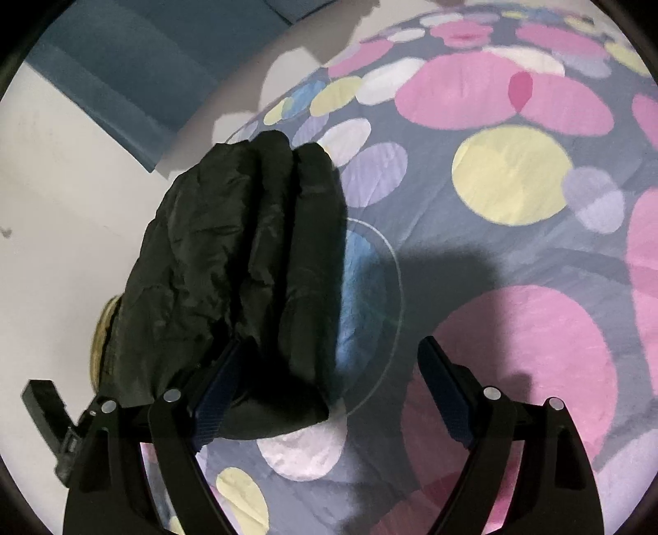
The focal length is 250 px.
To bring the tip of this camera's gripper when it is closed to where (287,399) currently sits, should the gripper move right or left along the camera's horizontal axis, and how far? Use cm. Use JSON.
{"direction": "left", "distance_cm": 2.5}

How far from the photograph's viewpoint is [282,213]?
0.527ft

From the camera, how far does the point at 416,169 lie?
0.185 m

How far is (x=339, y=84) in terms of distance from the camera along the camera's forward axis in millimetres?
349

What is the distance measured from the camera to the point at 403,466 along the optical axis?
9.8 cm

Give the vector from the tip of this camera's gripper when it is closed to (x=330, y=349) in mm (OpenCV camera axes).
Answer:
(-3, 10, 21)

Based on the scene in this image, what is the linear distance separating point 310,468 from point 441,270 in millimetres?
147

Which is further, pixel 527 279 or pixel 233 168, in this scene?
pixel 233 168

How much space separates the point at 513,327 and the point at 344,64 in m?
0.537

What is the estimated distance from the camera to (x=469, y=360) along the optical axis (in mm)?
109

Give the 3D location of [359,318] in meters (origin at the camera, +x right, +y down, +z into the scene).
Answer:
(0.017, 0.028, 0.159)

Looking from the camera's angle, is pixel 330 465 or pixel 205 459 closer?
pixel 330 465

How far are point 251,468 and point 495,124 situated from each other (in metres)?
0.341

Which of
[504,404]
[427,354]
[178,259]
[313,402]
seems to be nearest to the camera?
[504,404]

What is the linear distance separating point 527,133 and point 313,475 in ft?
0.949

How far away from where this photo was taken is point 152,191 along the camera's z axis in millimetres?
850

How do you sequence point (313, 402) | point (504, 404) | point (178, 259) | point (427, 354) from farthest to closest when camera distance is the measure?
point (178, 259) > point (313, 402) > point (427, 354) > point (504, 404)

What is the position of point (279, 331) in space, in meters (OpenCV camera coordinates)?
(-0.029, 0.031, 0.132)

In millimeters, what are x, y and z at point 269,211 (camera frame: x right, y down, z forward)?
(-41, -41, 160)

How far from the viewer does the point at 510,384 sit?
90 mm

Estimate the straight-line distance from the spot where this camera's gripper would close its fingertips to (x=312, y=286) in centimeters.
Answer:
3.5

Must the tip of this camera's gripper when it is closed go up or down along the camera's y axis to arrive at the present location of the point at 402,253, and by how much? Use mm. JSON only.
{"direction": "up", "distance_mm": 50}

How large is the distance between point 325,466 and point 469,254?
153mm

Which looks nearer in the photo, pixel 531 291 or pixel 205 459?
pixel 531 291

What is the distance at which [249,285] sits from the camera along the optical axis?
0.138 metres

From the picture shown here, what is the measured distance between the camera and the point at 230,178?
6.66 inches

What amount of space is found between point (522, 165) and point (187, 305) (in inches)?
9.48
